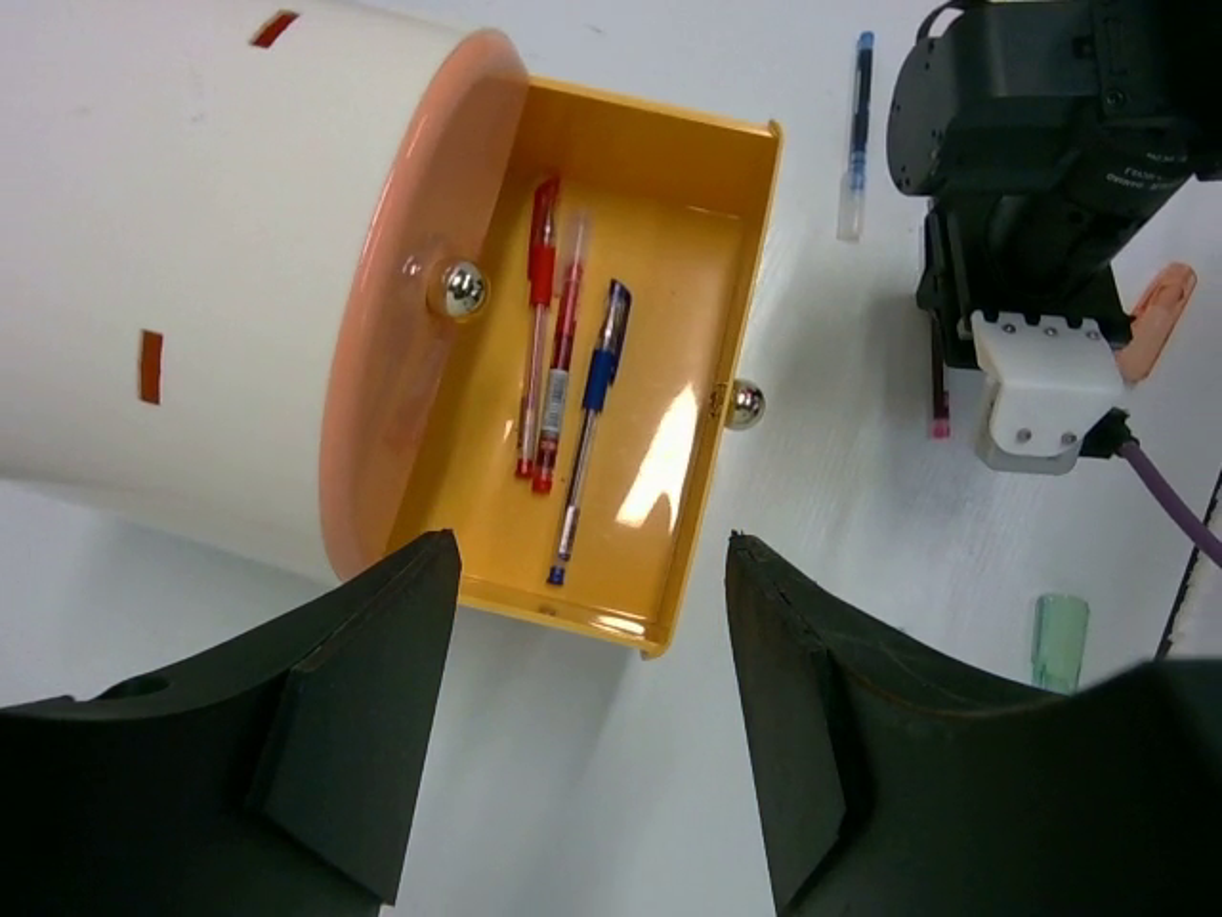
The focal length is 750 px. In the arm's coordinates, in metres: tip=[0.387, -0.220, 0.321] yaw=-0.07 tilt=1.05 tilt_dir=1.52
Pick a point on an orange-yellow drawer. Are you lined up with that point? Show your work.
Orange-yellow drawer: at (673, 182)
Going straight down, the gripper lands at: (619, 575)
Error right in the image ≈ 0.027 m
Error up in the image ≈ 0.184 m
Image right, in the arm's axes = (cos(yaw), sin(yaw)) = (cos(-0.07), sin(-0.07)) = (0.998, -0.070)
Image up, in the arm's axes = (-sin(yaw), cos(yaw)) = (0.070, 0.998)
Move = error right * image right + error up * image up = 0.027 * (0.998, -0.070) + 0.184 * (0.070, 0.998) = (0.040, 0.182) m
Goal = tip + move = (0.387, -0.220) + (0.040, 0.182) = (0.427, -0.038) m
Distance to move = sqrt(0.040^2 + 0.182^2) = 0.186 m
Lined up (within 0.02 m)? 0.186 >= 0.02, so no
